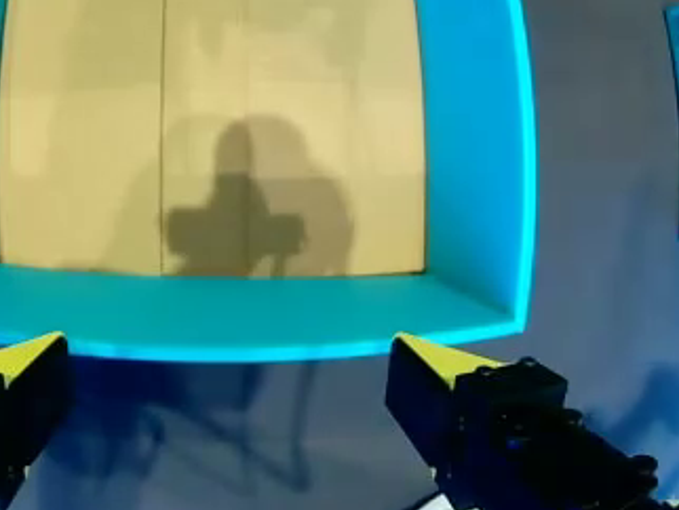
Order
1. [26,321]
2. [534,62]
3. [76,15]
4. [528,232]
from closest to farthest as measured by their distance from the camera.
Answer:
[26,321]
[528,232]
[76,15]
[534,62]

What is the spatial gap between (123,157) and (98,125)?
0.107 feet

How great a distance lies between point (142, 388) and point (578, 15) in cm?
56.6

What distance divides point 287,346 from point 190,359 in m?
0.048

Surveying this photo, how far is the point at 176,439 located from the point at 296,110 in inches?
11.89

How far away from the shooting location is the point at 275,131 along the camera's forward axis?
32.5cm

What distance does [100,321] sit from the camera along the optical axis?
0.219 metres

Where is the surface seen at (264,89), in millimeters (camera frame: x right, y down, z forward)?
(-54, -125, 317)

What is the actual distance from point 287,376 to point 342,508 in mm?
180

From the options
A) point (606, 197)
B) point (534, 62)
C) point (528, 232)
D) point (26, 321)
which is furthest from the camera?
point (606, 197)

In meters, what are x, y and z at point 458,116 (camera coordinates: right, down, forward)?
(0.088, -0.093, 0.301)

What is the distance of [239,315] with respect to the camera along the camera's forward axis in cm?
25.8

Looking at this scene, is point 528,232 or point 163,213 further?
point 163,213

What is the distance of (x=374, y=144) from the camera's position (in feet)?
1.134

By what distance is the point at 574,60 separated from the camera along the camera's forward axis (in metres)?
0.391

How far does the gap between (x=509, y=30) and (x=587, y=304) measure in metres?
0.338

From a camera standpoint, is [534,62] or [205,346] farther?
[534,62]

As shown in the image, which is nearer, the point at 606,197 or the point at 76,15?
the point at 76,15

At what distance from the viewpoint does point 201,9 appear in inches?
11.55

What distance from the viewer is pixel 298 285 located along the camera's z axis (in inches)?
12.87

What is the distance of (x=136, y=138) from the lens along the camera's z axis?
30.1cm

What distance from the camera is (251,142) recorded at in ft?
1.059

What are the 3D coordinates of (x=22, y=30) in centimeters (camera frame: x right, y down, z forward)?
(-25.1, -17.6, 25.7)
